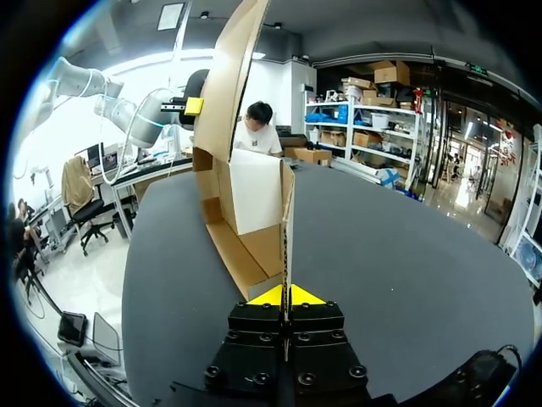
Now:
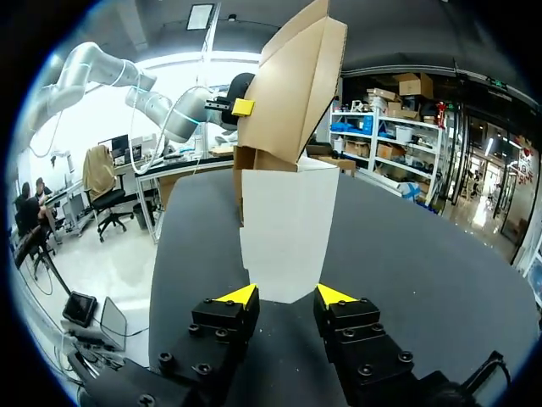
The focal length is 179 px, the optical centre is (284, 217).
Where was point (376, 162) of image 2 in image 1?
[353, 150]
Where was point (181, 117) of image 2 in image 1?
[145, 122]
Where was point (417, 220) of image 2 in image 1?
[395, 207]
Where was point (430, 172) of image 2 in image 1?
[408, 157]
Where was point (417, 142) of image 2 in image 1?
[393, 128]
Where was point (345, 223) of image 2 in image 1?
[315, 217]
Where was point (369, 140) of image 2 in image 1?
[345, 129]
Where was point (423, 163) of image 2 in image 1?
[400, 148]
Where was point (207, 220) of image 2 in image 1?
[173, 227]
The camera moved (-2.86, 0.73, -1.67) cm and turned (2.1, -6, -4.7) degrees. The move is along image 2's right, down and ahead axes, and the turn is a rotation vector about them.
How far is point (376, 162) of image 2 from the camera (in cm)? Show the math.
In image 1: (353, 150)
Lens distortion: too large to triangulate
Estimated depth ~ 265.4 cm
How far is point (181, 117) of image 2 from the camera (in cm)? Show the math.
In image 1: (145, 122)
Lens distortion: too large to triangulate
Estimated depth ~ 37.2 cm
